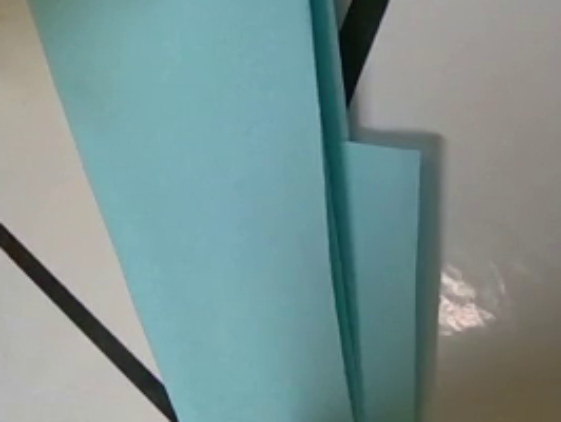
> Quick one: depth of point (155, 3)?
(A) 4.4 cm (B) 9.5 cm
(B)
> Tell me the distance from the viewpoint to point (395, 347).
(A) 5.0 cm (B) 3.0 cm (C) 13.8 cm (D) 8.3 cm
(D)
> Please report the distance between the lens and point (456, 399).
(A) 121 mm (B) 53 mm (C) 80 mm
(C)
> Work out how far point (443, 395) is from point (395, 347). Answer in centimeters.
0.7 cm
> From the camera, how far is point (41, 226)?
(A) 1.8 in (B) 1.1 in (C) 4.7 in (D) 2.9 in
(C)
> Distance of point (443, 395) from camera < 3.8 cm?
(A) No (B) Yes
(A)
